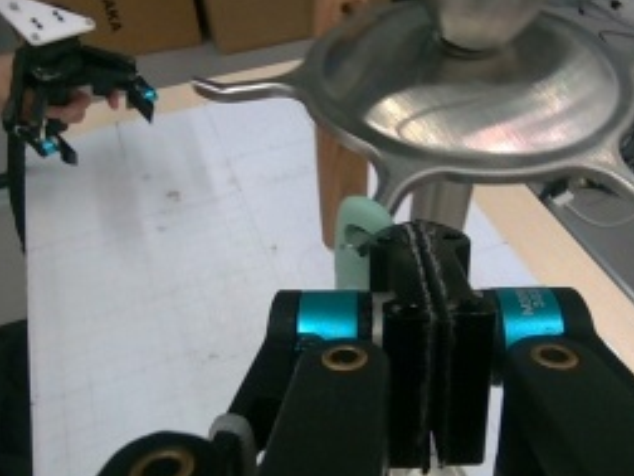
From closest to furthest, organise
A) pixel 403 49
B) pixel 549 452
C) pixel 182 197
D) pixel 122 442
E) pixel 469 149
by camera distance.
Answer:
1. pixel 549 452
2. pixel 469 149
3. pixel 403 49
4. pixel 122 442
5. pixel 182 197

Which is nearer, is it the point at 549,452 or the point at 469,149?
the point at 549,452

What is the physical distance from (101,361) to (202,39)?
1.907 metres

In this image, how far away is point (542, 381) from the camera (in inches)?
2.50

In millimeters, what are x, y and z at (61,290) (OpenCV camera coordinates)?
(-267, 56, 593)

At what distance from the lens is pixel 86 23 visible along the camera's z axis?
22.75 inches

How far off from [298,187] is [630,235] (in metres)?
1.172

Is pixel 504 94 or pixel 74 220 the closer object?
pixel 504 94

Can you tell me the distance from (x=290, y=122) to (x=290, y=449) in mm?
742

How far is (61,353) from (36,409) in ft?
0.185

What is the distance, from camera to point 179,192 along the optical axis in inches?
26.99

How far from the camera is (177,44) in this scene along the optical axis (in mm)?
2153

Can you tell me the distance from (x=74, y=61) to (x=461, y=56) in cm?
56.4

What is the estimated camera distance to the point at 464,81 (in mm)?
124

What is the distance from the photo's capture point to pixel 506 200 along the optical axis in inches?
25.85

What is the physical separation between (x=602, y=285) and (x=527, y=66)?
1.765 feet

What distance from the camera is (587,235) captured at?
4.778ft

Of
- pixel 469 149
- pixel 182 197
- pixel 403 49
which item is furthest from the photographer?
pixel 182 197

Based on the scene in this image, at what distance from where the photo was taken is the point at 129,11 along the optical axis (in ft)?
6.581

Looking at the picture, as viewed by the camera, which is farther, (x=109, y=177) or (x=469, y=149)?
(x=109, y=177)

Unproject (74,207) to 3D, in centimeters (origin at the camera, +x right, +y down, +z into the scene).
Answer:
(-28.9, -3.6, 67.7)

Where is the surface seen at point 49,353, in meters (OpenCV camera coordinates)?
(-0.256, 0.111, 0.541)

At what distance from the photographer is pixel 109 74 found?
612 mm
